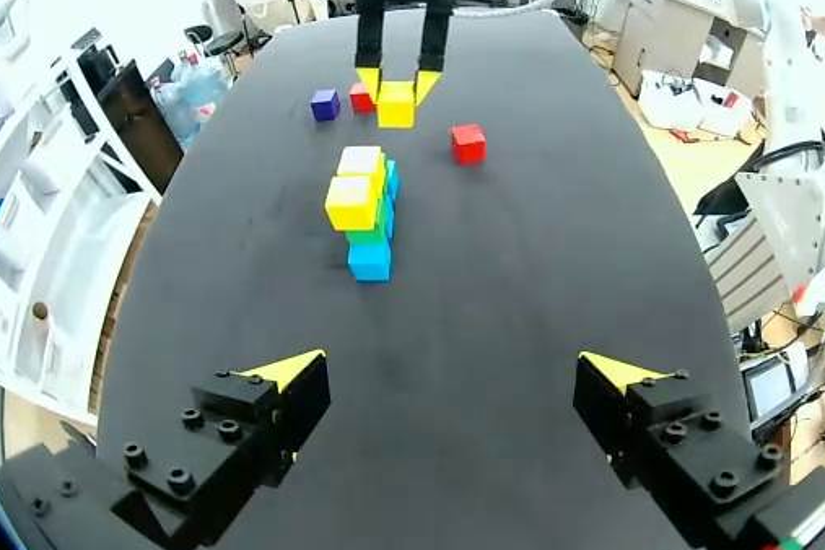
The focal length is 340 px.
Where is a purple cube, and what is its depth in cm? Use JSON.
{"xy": [324, 103], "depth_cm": 41.1}
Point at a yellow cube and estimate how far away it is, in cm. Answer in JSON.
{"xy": [396, 103], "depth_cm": 27.7}
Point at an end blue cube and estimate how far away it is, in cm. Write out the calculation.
Location: (366, 257)
Opposite edges: (349, 261), (389, 261)
Size in pixels = 389 - 349 = 40 px
Actual size ≈ 3.4 cm
Distance = focal length * actual size / size in pixels = 340 * 3.4 / 40 = 28.9 cm
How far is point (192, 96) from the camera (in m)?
1.50
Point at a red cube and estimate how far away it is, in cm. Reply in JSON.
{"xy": [469, 139], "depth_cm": 36.0}
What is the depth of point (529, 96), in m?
0.46
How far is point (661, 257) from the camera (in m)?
0.30
